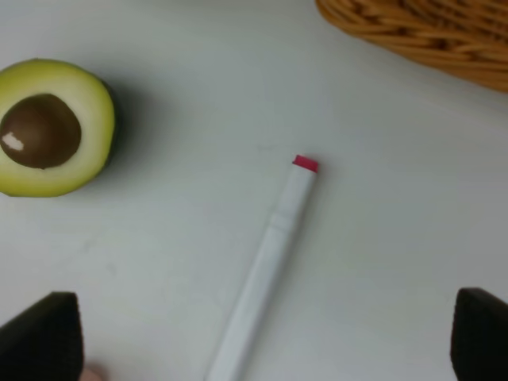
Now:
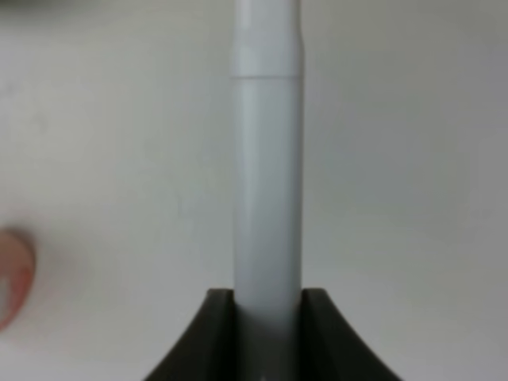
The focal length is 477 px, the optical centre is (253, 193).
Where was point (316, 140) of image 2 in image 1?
[339, 260]
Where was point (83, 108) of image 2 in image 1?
[145, 254]
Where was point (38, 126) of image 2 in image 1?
[110, 273]
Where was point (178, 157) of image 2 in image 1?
[224, 286]
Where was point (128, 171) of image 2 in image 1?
[183, 303]
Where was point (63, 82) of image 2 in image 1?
[128, 236]
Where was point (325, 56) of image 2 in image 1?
[336, 190]
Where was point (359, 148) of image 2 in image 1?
[379, 263]
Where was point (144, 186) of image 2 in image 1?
[198, 314]
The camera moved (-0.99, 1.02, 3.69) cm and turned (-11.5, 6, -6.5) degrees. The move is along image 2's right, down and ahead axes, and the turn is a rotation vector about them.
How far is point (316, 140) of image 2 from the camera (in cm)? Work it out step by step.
Match in image 1: (339, 260)
Lens distortion: small
With the camera's turn undone = (339, 260) rotated by (11.5, -6, 6.5) degrees = (285, 170)
Parallax in x = 285 - 316 = -31 px
Pixels from centre = 285 - 253 = 32 px
Depth = (focal length * move right - pixels from centre * move ahead) / parallax = (477 * (-0.99) - 32 * 3.69) / (-31) = (-472.23 - 118.08) / (-31) = -590.31 / (-31) = 19.0 cm
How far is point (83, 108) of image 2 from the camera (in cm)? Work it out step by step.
Match in image 1: (145, 254)
Lens distortion: small
With the camera's turn undone = (145, 254) rotated by (11.5, -6, 6.5) degrees = (90, 142)
Parallax in y = 142 - 108 = 34 px
Pixels from centre = 142 - 193 = -51 px
Depth = (focal length * move down - pixels from centre * move ahead) / parallax = (477 * 1.02 - (-51) * 3.69) / 34 = (486.54 - (-188.19)) / 34 = 674.73 / 34 = 19.8 cm
